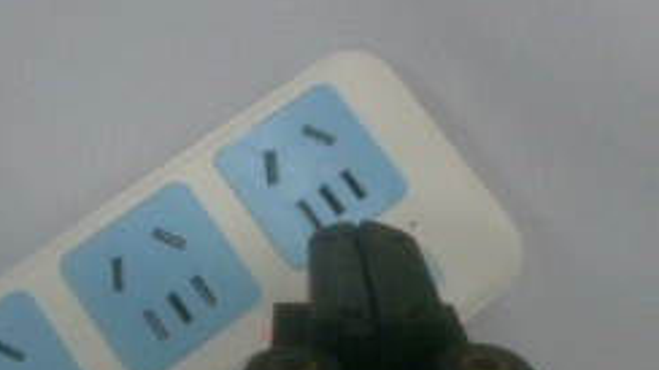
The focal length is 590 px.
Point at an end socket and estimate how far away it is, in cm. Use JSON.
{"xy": [314, 174], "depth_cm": 13.8}
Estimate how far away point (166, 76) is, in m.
0.17
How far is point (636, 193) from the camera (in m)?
0.17
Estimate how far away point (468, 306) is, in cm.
13.6
